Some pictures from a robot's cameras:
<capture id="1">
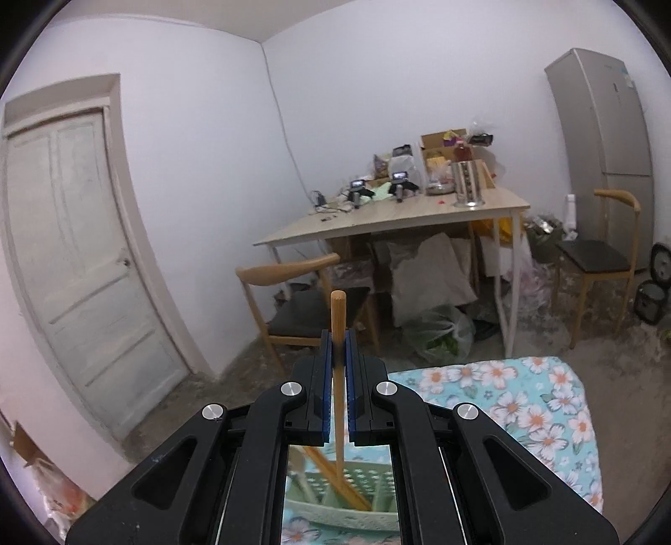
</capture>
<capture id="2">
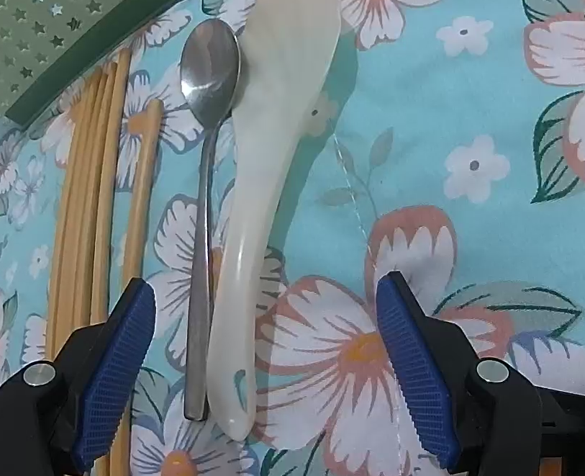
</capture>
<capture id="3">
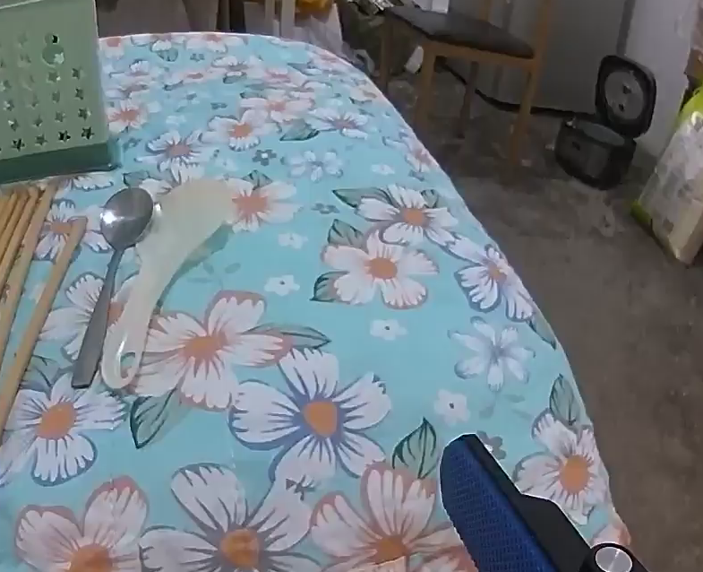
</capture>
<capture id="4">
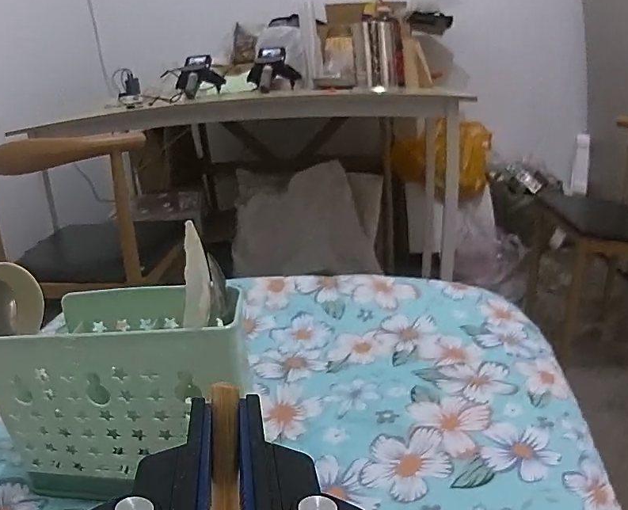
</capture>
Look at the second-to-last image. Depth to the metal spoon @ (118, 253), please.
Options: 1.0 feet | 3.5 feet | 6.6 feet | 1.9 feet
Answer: 1.0 feet
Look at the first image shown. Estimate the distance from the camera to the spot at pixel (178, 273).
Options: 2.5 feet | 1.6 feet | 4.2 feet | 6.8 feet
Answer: 4.2 feet
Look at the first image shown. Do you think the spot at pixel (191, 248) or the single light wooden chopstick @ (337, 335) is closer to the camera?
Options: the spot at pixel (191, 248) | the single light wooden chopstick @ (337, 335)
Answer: the single light wooden chopstick @ (337, 335)
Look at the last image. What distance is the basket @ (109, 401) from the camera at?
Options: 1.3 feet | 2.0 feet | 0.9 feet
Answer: 0.9 feet
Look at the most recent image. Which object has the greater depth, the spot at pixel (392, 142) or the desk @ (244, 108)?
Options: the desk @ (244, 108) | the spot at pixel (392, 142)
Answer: the spot at pixel (392, 142)
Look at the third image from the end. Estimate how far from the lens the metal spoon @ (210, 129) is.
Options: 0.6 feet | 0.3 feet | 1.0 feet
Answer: 0.6 feet
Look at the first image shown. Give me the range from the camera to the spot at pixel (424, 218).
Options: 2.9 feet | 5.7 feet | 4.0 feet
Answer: 2.9 feet
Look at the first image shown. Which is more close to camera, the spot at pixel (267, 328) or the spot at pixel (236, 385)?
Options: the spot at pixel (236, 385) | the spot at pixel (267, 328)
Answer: the spot at pixel (267, 328)
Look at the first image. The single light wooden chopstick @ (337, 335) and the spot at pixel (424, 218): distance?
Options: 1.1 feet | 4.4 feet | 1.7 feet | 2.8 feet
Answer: 2.8 feet
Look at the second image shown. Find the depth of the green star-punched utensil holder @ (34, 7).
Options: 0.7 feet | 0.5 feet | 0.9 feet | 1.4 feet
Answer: 0.7 feet
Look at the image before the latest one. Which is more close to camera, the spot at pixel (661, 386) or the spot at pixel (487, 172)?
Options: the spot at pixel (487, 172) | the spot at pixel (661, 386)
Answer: the spot at pixel (661, 386)
